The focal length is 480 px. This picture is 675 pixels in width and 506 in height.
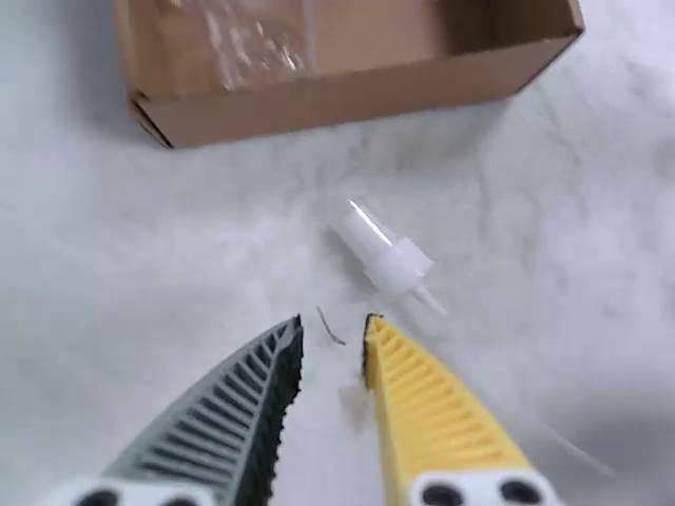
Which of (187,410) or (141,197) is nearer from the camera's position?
(187,410)

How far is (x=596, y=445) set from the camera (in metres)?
0.199

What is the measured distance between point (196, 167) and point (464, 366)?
14.6 centimetres

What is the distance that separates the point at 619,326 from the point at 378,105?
140 millimetres

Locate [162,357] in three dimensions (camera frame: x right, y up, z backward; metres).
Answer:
(-0.074, -0.043, -0.201)

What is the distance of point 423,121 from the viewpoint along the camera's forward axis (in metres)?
0.221

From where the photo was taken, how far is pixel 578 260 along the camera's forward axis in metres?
0.207

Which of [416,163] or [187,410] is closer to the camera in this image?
[187,410]

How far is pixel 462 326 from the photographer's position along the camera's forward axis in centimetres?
20.4

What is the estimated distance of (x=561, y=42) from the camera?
18.5 centimetres

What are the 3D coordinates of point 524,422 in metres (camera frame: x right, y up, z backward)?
(0.077, -0.070, -0.199)

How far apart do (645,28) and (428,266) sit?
6.27 inches

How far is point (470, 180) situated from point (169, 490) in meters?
0.178

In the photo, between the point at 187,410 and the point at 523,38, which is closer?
the point at 187,410

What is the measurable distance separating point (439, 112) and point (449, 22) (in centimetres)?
5.6

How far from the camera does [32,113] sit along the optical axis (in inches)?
8.46

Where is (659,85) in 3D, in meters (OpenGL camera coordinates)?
(0.149, 0.079, -0.222)

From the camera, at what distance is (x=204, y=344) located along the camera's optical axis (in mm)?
202

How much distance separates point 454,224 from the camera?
0.696 ft

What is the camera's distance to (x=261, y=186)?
213 mm

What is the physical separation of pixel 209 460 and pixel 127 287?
0.139 metres
